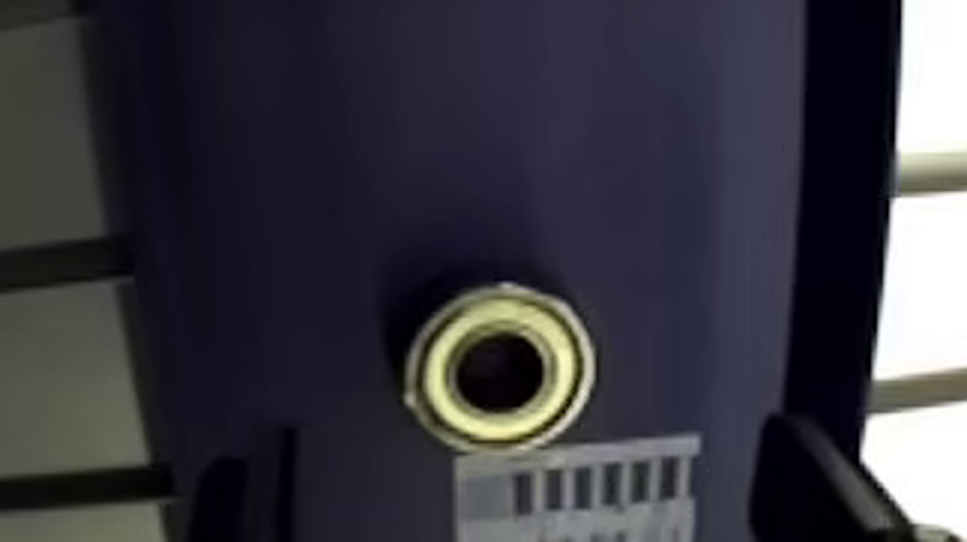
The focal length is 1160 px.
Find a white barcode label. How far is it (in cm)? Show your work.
Pixel: (579, 513)
Edge pixels: (455, 529), (693, 506)
Span in the image = √((693 - 455)² + (529 - 506)²) = 239 px
Real span ≈ 5.0 cm
Distance = focal length · real span / span in the image = 1160 · 5.0 / 239 = 24.3 cm
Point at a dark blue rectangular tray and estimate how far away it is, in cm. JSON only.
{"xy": [387, 85], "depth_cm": 19.2}
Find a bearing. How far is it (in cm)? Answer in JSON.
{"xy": [501, 366], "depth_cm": 21.0}
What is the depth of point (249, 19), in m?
0.19
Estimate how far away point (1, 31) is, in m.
0.19
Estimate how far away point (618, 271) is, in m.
0.21
